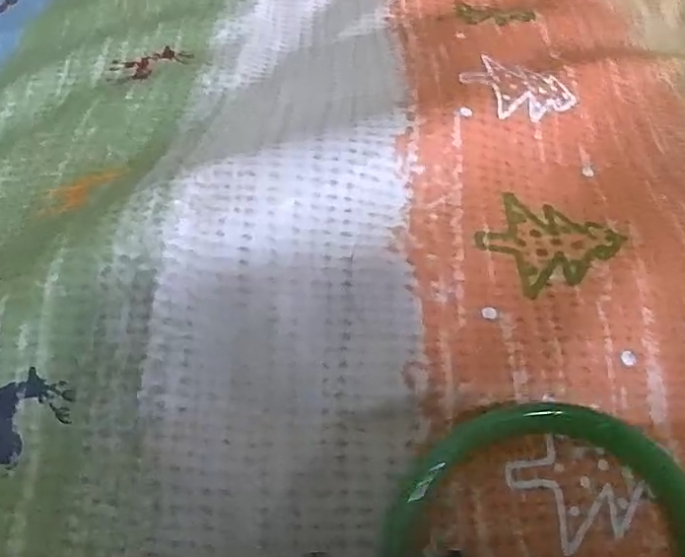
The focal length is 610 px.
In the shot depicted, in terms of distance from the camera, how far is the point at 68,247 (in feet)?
0.53

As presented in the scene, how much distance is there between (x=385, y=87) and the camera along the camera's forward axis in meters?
0.21

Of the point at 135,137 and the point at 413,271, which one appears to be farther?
the point at 135,137

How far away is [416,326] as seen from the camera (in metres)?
0.14

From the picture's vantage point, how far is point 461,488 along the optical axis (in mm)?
120

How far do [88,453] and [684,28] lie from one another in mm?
315

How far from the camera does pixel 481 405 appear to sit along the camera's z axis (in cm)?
13.2

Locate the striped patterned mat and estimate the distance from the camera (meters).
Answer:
(274, 270), 0.156 meters

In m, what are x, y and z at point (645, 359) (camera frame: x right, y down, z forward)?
(0.075, 0.017, 0.137)

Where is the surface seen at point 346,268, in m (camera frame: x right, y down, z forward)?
(0.001, -0.003, 0.156)

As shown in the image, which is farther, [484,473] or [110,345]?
[110,345]

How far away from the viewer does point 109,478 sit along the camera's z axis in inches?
4.79

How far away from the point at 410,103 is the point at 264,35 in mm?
80

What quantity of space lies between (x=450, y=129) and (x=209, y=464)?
12.7cm

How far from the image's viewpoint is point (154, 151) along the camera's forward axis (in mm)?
193

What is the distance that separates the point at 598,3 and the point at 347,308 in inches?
8.87

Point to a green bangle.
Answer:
(546,556)

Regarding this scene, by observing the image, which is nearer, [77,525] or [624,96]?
[77,525]

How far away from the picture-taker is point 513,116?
196mm
